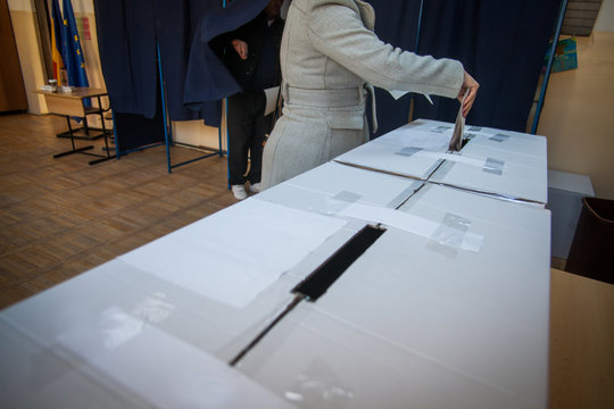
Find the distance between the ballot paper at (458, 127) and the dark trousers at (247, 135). approximately 1.79 meters
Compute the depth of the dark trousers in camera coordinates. approximately 3.08 meters
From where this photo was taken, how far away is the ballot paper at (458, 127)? approximately 1.56 meters
